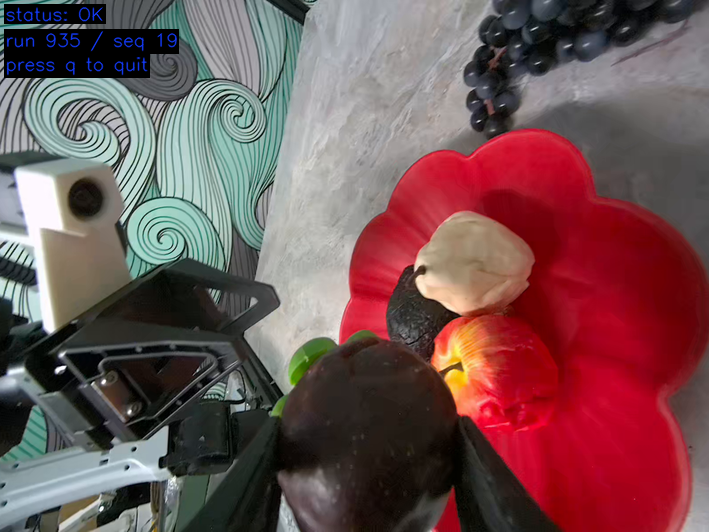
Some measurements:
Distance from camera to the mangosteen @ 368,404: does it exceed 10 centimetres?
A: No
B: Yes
A
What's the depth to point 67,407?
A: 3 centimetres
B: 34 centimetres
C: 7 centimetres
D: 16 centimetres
D
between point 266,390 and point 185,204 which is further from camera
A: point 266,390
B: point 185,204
B
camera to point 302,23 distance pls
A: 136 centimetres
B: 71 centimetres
B
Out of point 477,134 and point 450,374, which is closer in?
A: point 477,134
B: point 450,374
B
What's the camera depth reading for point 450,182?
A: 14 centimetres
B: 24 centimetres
B
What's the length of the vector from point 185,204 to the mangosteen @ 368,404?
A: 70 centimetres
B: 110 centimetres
A
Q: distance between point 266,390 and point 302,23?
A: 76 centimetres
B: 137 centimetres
A
